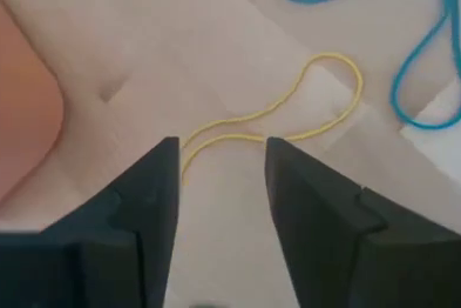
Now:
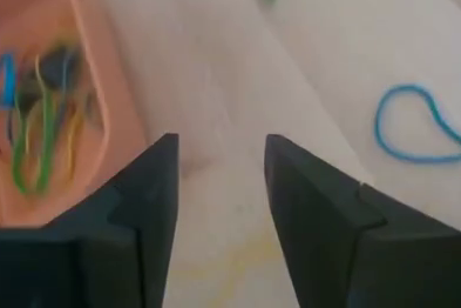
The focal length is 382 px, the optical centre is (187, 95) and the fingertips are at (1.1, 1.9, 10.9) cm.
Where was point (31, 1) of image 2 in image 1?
out of view
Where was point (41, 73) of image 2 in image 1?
out of view
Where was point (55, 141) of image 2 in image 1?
out of view
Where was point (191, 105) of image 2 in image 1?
[89, 25]
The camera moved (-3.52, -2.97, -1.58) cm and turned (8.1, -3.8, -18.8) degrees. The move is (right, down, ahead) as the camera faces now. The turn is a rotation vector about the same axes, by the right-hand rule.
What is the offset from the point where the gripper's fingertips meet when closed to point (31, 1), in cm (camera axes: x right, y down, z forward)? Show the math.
Same point in image 1: out of view, so can't triangulate
Depth by eye ≈ 31.1 cm
Right of the camera = (x - centre x) · depth / focal length = (31 - 187) · 31.1 / 382 = -12.7 cm
Down from the camera = (y - centre y) · depth / focal length = (1 - 95) · 31.1 / 382 = -7.7 cm
Offset = (right, down, depth) - fingertips = (-12.7, -7.7, 31.1) - (1.1, 1.9, 10.9) = (-13.8, -9.6, 20.2) cm
Between the fingers? no
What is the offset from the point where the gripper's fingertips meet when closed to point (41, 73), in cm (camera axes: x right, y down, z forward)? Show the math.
Same point in image 1: out of view, so can't triangulate
Depth by eye ≈ 26.9 cm
Right of the camera = (x - centre x) · depth / focal length = (41 - 187) · 26.9 / 382 = -10.3 cm
Down from the camera = (y - centre y) · depth / focal length = (73 - 95) · 26.9 / 382 = -1.5 cm
Offset = (right, down, depth) - fingertips = (-10.3, -1.5, 26.9) - (1.1, 1.9, 10.9) = (-11.4, -3.4, 16.0) cm
Between the fingers? no
